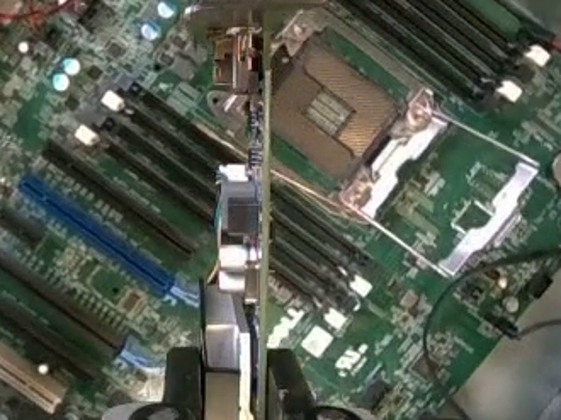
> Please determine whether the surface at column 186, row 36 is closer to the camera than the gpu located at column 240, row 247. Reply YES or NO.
NO
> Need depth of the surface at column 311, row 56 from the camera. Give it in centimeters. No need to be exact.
32 centimeters
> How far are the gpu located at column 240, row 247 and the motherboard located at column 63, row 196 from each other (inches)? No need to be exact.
8 inches
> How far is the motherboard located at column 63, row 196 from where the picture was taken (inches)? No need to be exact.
13 inches
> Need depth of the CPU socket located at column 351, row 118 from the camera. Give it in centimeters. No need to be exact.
33 centimeters
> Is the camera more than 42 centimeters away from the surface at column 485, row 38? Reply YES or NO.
NO
